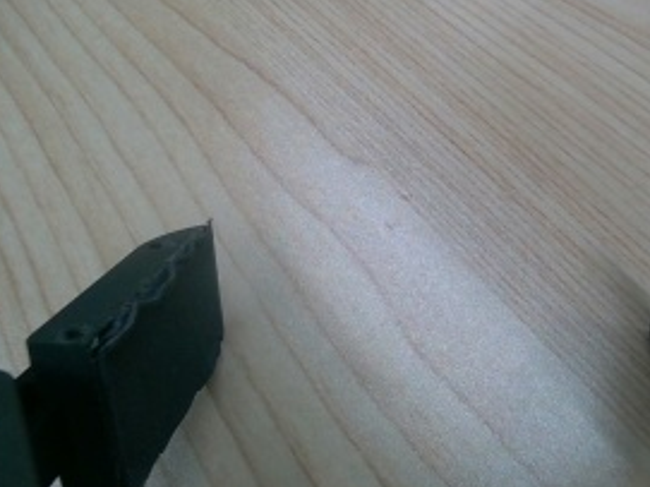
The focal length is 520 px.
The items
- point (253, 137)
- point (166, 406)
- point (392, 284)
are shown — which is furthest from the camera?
point (253, 137)

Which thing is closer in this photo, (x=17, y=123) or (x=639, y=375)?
(x=639, y=375)

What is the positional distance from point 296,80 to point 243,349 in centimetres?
6.8

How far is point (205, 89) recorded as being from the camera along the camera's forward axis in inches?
5.21

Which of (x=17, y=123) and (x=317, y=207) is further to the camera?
(x=17, y=123)

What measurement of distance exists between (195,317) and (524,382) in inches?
2.29

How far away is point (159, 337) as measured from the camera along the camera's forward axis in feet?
0.237

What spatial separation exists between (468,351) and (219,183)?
0.065 m

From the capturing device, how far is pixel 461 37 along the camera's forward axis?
0.432 feet

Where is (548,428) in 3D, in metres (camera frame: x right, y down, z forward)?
(0.039, 0.033, 0.088)

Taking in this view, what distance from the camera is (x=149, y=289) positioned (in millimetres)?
71

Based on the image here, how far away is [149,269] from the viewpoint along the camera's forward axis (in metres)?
0.076

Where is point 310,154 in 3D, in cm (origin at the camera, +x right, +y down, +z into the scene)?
(-0.3, -2.0, 12.0)

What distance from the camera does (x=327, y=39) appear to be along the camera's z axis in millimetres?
136

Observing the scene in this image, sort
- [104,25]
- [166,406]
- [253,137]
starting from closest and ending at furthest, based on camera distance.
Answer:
1. [166,406]
2. [253,137]
3. [104,25]

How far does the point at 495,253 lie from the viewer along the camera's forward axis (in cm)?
10.4

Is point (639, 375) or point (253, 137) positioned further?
point (253, 137)

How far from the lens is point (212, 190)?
119mm

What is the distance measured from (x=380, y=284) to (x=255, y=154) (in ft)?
0.141

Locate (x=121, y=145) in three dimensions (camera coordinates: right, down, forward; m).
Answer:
(-0.047, -0.023, 0.127)

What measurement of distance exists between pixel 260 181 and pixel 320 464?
2.36 inches

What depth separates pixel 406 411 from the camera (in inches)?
3.66

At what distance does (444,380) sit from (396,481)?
0.74 inches
